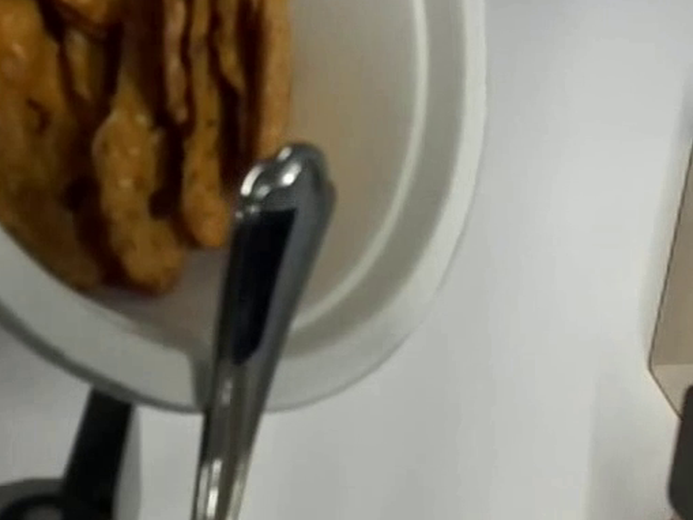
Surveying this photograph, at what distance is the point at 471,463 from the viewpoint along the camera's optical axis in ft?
1.03

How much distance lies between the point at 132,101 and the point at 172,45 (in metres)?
0.01

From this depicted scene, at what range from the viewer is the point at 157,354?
13.1 centimetres

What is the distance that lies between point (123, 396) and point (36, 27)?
0.07 meters

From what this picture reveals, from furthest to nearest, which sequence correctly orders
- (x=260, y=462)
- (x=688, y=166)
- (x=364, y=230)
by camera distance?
1. (x=688, y=166)
2. (x=260, y=462)
3. (x=364, y=230)

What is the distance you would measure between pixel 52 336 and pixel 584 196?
308mm

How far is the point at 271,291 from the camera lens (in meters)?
0.14

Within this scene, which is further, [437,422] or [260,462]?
[437,422]

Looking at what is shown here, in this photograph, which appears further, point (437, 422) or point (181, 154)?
point (437, 422)

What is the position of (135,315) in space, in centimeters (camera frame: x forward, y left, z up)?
(16.6, 3.6, -0.9)

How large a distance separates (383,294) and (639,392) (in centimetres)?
26.4

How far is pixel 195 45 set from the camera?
16.7 centimetres

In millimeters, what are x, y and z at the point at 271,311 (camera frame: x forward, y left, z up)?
(135, 10, -7)

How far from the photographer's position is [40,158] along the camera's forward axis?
15.7 centimetres

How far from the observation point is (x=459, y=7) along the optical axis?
0.21 metres

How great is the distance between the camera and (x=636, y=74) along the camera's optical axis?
1.478 feet

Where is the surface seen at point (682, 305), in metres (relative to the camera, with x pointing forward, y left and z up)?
(0.442, -0.139, -0.020)

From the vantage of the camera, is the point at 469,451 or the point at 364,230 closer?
the point at 364,230

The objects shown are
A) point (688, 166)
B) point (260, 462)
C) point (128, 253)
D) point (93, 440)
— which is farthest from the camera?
point (688, 166)

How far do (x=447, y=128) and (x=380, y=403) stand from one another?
98 mm

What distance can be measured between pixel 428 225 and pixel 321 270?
0.02m

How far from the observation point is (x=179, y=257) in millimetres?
184

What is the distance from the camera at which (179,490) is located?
0.721ft
